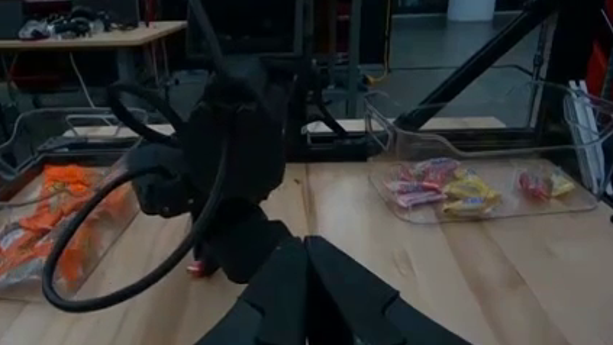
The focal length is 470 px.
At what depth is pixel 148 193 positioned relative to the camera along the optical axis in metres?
0.324

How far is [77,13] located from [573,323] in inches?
114.21

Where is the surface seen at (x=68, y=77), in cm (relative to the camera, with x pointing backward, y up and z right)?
(-300.2, 64.1, -160.1)

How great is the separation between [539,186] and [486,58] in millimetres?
177

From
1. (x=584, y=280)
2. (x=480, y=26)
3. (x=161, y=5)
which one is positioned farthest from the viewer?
(x=480, y=26)

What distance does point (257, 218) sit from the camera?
34.5 centimetres

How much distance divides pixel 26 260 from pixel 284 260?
0.399m

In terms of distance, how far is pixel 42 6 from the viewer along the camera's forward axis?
2.997 meters

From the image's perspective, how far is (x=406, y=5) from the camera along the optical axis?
16.860 ft

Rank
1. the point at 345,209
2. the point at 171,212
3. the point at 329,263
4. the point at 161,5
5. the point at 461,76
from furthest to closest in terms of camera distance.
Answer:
the point at 161,5, the point at 461,76, the point at 345,209, the point at 171,212, the point at 329,263

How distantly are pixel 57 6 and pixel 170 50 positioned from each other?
805 mm

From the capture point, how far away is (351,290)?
78 millimetres

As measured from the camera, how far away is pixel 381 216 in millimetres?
538

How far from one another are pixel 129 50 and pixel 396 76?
2.184 meters

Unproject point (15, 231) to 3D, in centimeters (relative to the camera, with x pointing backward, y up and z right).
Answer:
(-45.0, -6.0, -30.0)

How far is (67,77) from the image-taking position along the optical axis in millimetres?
3007

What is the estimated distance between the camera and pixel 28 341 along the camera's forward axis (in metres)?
0.348

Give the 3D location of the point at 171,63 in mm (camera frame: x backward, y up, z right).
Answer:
(-3438, 821, -1014)

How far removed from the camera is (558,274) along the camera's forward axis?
44.4 centimetres

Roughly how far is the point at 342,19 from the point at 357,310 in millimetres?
3517

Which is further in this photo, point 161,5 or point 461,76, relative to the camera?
point 161,5

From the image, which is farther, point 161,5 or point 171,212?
point 161,5

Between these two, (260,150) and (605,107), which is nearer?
(260,150)
